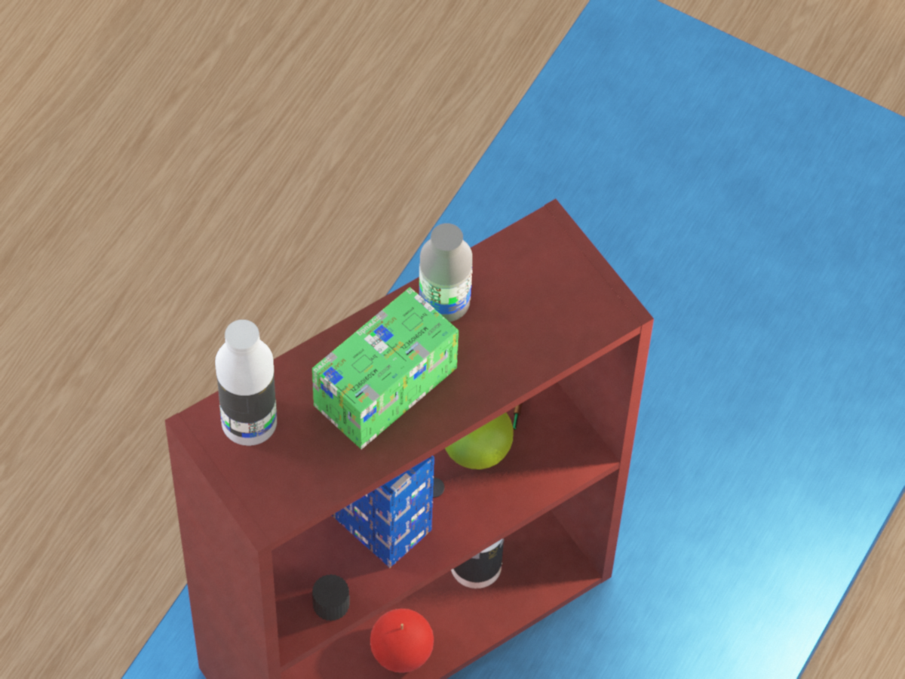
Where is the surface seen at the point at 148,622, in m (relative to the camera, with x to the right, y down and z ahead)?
(-0.418, 0.388, 3.941)

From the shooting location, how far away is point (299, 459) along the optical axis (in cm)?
265.8

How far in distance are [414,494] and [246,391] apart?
0.309 m

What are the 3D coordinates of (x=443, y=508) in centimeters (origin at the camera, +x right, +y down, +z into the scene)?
(-1.0, 17.4, 295.2)

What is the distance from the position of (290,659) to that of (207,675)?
317 mm

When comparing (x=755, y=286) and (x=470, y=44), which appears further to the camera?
(x=470, y=44)

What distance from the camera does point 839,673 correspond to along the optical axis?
12.878 ft

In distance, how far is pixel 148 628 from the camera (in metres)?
3.936

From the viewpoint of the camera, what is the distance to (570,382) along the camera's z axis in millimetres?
2994

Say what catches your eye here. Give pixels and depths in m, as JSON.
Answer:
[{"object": "cap", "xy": [330, 597], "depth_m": 2.865}]

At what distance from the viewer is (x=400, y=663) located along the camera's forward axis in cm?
312.3

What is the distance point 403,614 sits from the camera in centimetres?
313.5

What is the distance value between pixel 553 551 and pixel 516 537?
0.045 m

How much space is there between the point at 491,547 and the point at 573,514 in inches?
4.73

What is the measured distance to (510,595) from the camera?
321.5 cm

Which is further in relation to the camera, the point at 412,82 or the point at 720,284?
the point at 412,82

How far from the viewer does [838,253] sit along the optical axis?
346.6cm

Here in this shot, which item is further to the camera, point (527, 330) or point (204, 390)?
point (204, 390)
